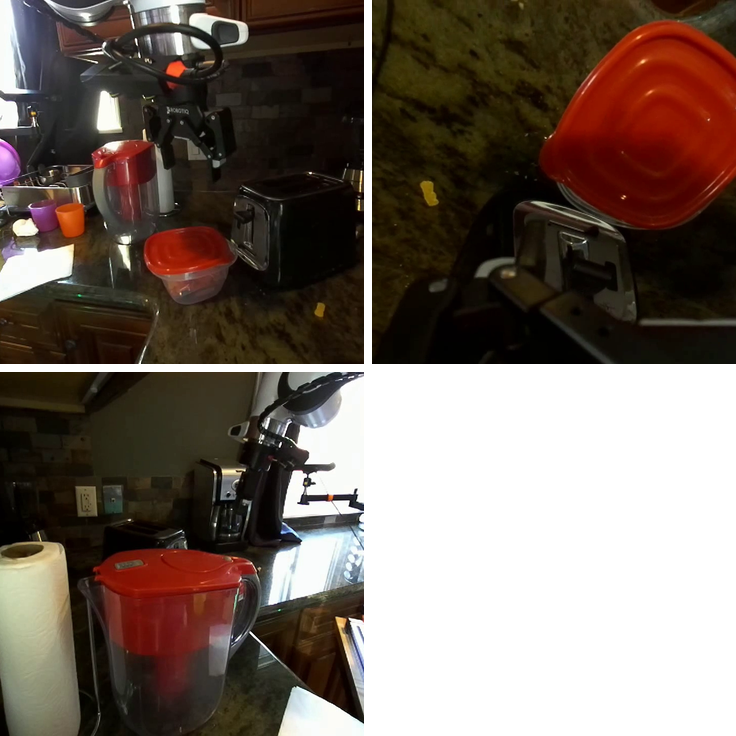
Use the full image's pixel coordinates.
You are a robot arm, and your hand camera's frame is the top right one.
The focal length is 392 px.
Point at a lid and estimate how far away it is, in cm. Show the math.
Position in the image: (658, 128)
Endpoints: (592, 211), (724, 49)
Apparent size = √((724 − 592)² + (211 − 49)²) = 209 px
Actual size ≈ 16.4 cm
Distance from the camera = focal length × actual size / apparent size = 392 × 16.4 / 209 = 30.8 cm
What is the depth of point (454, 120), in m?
0.389
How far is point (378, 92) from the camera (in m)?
0.368
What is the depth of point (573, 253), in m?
0.389
